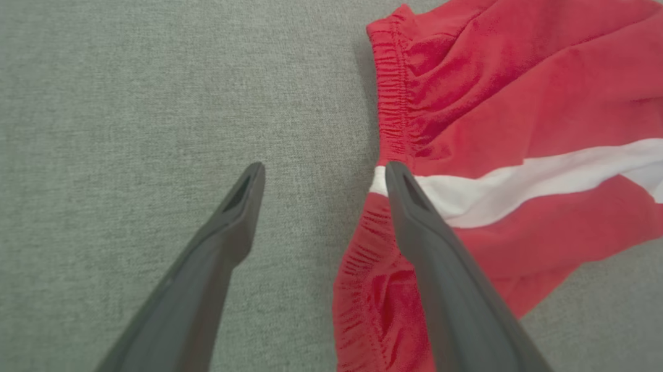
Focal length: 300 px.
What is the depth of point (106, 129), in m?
0.140
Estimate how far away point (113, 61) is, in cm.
15.4
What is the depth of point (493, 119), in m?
0.154
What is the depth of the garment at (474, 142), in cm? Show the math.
True size ≈ 18.1 cm
Endpoints: (396, 10), (558, 284)
Size in the image = sqrt((558 - 396)^2 + (284 - 10)^2) = 318 px
Distance from the camera = focal length * true size / size in the image = 300 * 18.1 / 318 = 17.1 cm
